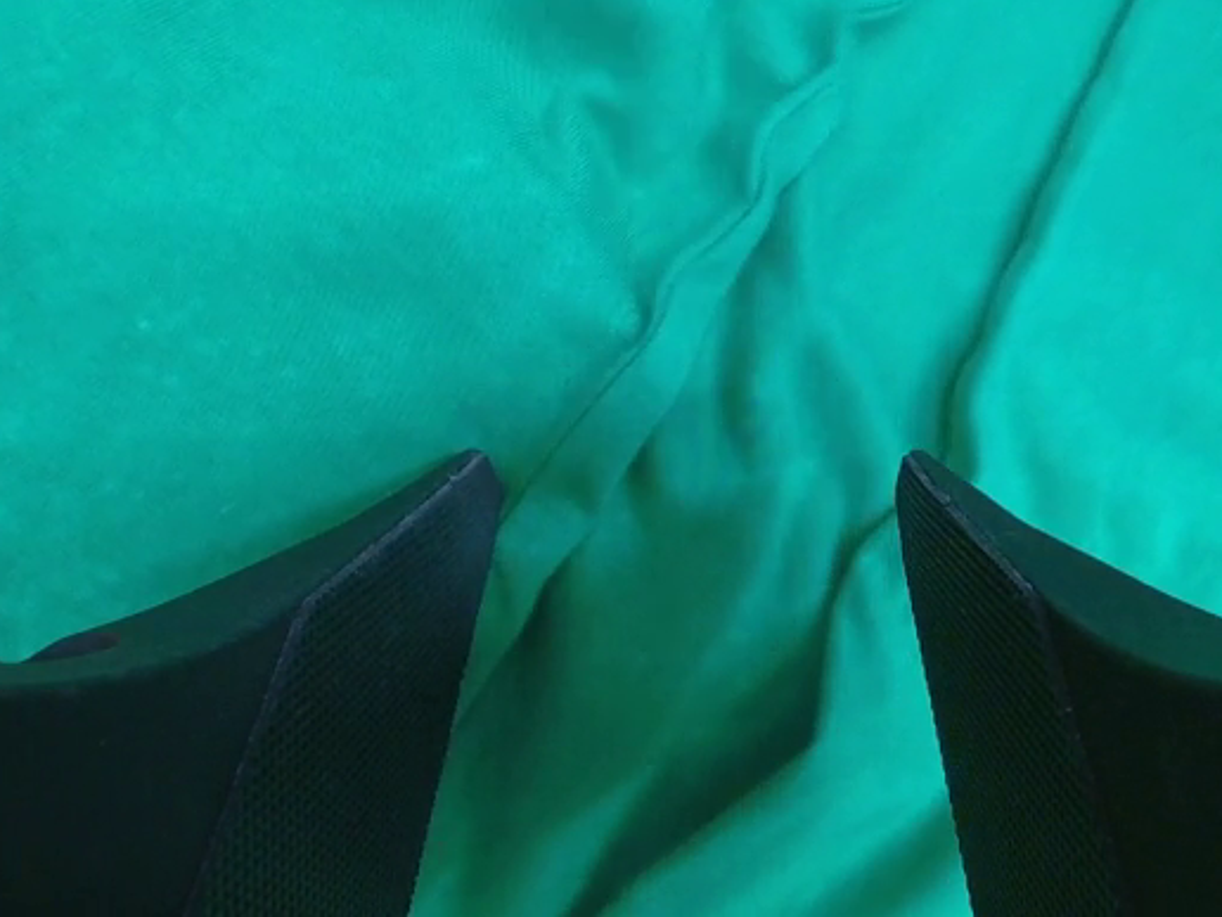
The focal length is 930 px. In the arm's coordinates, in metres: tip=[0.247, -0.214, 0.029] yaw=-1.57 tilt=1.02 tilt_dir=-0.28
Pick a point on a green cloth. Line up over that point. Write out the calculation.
Green cloth: pixel (692, 148)
Where the gripper would land: (656, 473)
Offset right in the image ≈ 0.006 m
Offset up in the image ≈ 0.058 m
Image right, in the arm's axes = (cos(yaw), sin(yaw)) = (cos(-1.57), sin(-1.57)) = (0.001, -1.000)
Image up, in the arm's axes = (-sin(yaw), cos(yaw)) = (1.000, 0.001)
Move = offset right × image right + offset up × image up = 0.006 × (0.001, -1.000) + 0.058 × (1.000, 0.001) = (0.058, -0.006) m
Target = tip + move = (0.247, -0.214) + (0.058, -0.006) = (0.305, -0.220) m
Length of the move = √(0.058² + (-0.006)²) = 0.058 m
Already lined up (within 0.02 m)? 0.058 ≥ 0.02, so no
